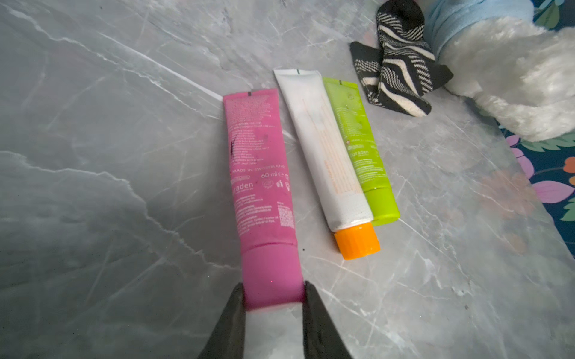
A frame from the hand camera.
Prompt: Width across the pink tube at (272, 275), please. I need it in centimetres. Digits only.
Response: 3.3

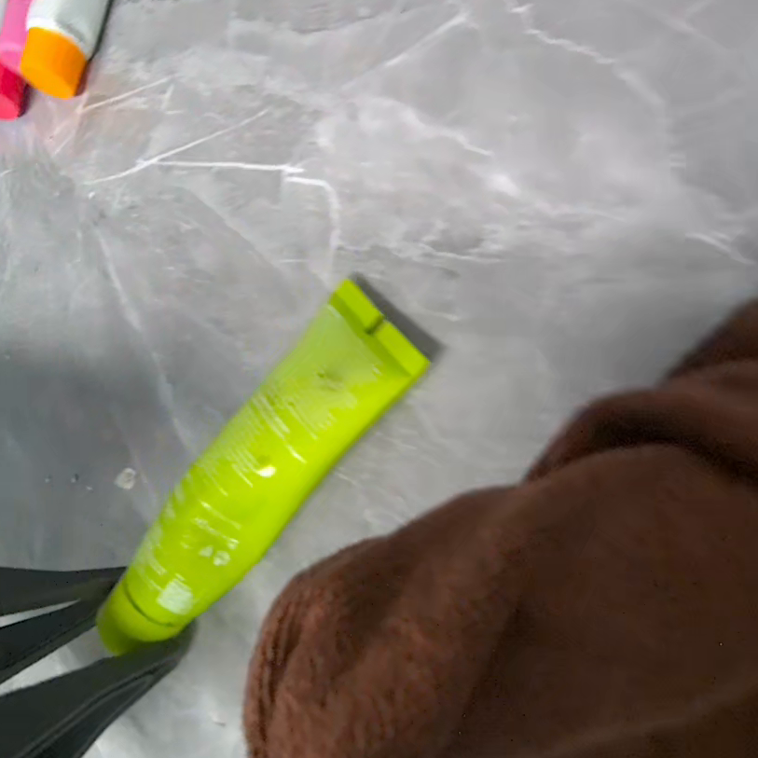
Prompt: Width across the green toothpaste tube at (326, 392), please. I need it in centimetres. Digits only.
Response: 3.6

